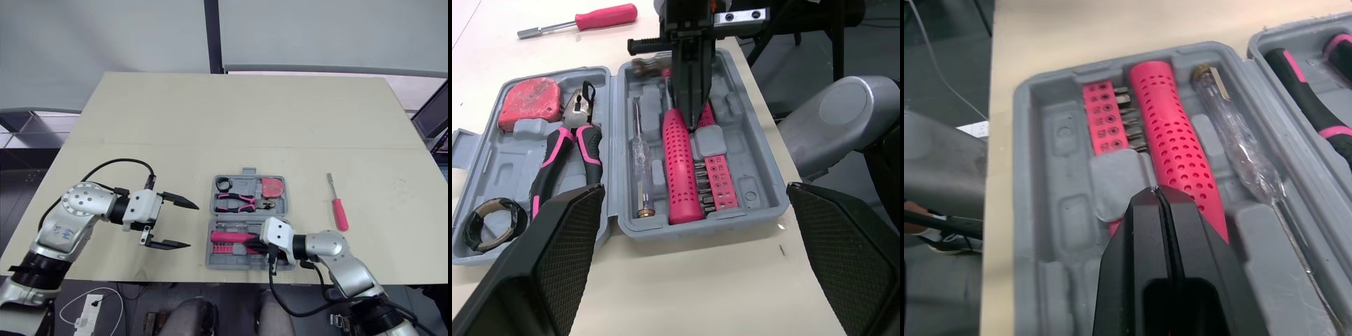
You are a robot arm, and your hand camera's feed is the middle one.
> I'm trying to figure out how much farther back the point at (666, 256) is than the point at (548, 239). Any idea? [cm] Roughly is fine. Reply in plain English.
Looks like 13 centimeters.
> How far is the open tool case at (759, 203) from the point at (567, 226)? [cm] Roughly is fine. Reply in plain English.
roughly 16 centimeters
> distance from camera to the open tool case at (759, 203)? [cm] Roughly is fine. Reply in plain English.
20 centimeters, roughly.
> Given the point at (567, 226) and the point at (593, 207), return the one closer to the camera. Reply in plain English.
Going with the point at (567, 226).
